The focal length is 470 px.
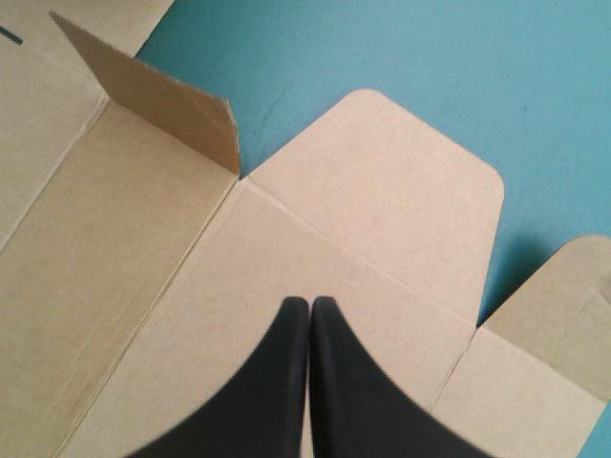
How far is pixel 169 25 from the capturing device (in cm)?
30.6

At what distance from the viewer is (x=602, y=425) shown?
0.315 m

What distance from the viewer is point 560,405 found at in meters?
0.313

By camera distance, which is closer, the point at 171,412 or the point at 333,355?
the point at 333,355

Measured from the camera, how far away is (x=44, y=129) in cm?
29.5

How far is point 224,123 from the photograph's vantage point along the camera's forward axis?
22.6cm

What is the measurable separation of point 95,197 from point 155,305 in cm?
7.6

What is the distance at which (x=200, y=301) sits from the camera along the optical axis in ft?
0.972

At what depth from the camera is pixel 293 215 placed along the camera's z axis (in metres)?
0.306

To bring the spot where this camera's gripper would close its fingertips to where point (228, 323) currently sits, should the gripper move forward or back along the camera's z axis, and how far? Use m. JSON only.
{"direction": "forward", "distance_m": 0.174}

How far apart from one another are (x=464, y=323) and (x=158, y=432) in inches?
8.02

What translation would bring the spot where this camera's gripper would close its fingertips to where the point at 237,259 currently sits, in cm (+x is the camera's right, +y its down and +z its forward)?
(-4.4, 0.1, 17.8)

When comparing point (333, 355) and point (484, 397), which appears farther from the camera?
point (484, 397)

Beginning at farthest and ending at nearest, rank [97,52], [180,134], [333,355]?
1. [180,134]
2. [97,52]
3. [333,355]

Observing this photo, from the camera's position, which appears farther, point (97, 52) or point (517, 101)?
point (517, 101)

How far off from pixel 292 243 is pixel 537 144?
0.591 ft

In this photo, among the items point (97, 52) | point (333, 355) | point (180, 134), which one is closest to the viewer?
point (333, 355)

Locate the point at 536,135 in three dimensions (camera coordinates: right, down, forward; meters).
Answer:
(0.158, -0.048, 0.325)

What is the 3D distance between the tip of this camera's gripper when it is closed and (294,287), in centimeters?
18.1

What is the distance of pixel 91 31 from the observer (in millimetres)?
302

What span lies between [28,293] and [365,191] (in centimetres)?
21.7

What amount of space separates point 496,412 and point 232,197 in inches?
8.69

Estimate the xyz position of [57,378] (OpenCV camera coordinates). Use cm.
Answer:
(-14.8, 10.3, 28.5)

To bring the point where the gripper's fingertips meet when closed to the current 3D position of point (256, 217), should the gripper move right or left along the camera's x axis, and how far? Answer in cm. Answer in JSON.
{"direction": "left", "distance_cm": 3.2}

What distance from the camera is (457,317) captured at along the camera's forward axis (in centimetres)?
31.1

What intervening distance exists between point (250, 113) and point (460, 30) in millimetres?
155

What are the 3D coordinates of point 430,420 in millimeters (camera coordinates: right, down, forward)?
(18, 31, 70)
